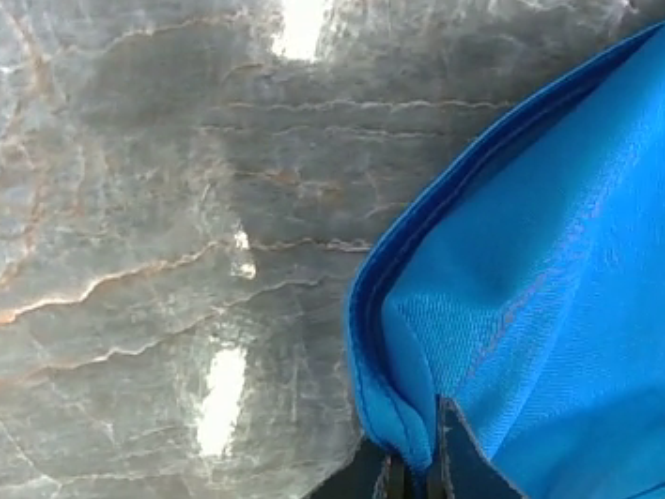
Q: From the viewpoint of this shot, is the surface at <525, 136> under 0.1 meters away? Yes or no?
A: no
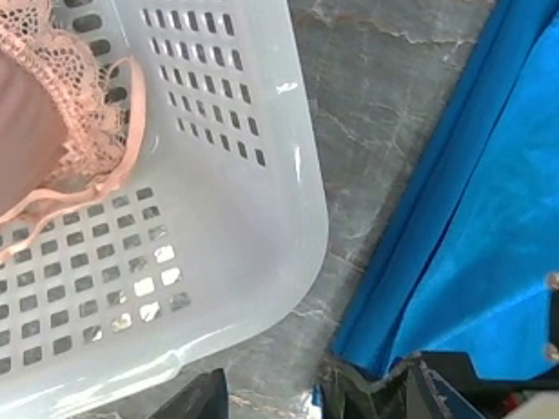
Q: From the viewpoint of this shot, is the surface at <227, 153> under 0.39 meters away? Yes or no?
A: yes
